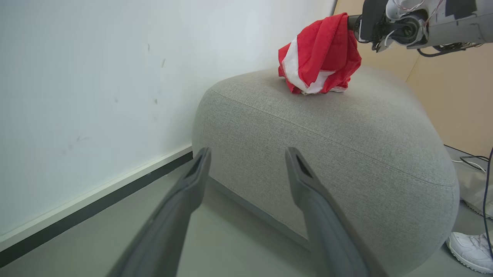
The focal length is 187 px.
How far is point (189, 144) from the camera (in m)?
0.636
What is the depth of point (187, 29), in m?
0.463
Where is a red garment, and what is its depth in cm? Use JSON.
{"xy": [319, 57], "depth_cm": 32.4}
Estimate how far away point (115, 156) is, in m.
0.440
